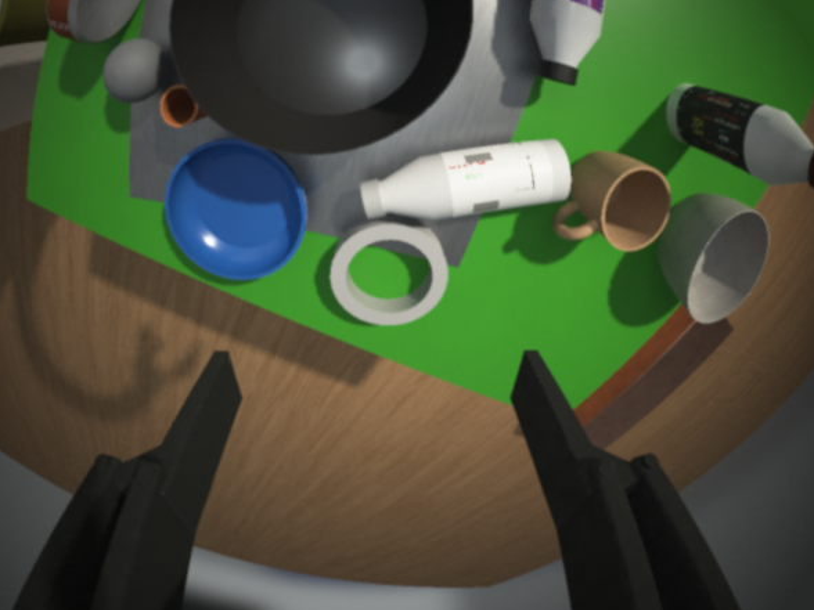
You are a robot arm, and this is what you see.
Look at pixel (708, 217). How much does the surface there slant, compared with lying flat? 86°
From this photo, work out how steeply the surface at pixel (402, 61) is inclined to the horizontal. 0°
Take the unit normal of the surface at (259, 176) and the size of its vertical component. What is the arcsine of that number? 90°
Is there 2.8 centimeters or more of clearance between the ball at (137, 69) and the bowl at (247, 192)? yes
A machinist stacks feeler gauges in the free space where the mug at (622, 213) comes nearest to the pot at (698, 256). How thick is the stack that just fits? 6.1 centimeters
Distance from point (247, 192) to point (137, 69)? 14.0 centimeters
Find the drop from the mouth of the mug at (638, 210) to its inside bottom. 6.7 centimeters
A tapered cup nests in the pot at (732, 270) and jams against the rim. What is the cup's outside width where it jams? 13.3 centimeters
